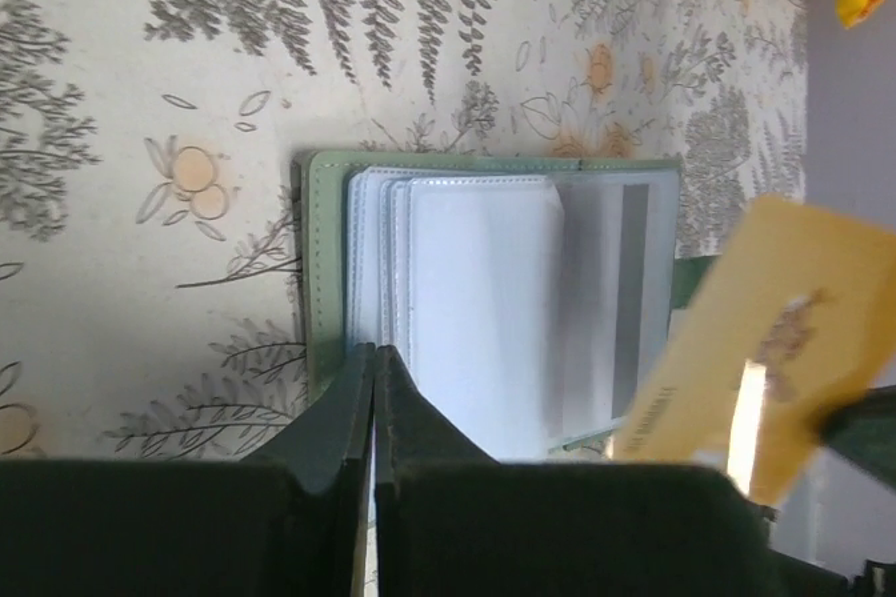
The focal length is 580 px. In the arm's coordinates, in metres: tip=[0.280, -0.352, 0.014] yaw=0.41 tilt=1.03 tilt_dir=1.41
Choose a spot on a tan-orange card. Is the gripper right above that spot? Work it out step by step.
Tan-orange card: pixel (819, 293)
Going straight down, the gripper lands at: (352, 350)
Gap right in the image ~ 0.077 m
Gap up in the image ~ 0.018 m
Image right, in the arm's axes = (cos(yaw), sin(yaw)) = (cos(0.41), sin(0.41)) = (0.917, 0.399)
Image up, in the arm's axes = (-sin(yaw), cos(yaw)) = (-0.399, 0.917)
Move = gap right * image right + gap up * image up = 0.077 * (0.917, 0.399) + 0.018 * (-0.399, 0.917) = (0.063, 0.047) m
Target = tip + move = (0.280, -0.352) + (0.063, 0.047) = (0.343, -0.305) m
Length of the move = sqrt(0.063**2 + 0.047**2) = 0.079 m
Lined up (within 0.02 m)? 0.079 >= 0.02, so no
